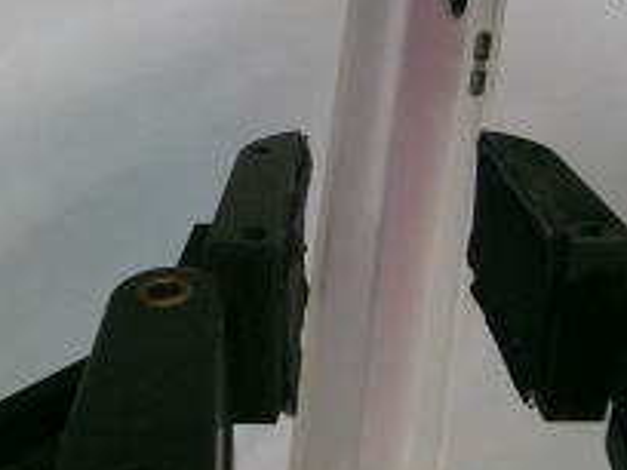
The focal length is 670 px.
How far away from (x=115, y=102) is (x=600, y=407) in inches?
8.60

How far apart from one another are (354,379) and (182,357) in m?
0.037

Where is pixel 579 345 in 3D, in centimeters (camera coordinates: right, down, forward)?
(3.2, 1.3, 7.9)

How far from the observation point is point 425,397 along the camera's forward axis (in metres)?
0.147

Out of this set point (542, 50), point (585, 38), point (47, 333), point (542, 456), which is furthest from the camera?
point (585, 38)

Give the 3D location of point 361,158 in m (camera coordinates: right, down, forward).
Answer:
(0.007, -0.012, 0.102)

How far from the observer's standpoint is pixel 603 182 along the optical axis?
0.367 meters

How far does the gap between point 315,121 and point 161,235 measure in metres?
0.094

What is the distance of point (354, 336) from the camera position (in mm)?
96

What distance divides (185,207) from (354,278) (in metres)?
0.162

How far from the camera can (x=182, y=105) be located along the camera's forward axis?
26.9cm

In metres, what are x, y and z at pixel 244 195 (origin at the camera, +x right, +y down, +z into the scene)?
(-0.010, -0.006, 0.094)

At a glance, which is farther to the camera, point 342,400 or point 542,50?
point 542,50

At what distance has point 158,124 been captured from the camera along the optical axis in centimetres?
26.0

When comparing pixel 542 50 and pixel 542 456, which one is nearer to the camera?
pixel 542 456

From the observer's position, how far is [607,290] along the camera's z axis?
7.7 cm

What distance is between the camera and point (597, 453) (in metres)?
0.277

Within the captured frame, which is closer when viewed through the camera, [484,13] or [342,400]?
[342,400]

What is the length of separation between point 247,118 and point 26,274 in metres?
0.110

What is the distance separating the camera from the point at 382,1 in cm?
9.9

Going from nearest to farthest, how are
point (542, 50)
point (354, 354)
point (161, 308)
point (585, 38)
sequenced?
1. point (161, 308)
2. point (354, 354)
3. point (542, 50)
4. point (585, 38)

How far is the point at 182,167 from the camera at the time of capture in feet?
0.839

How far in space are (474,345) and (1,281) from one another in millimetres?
177
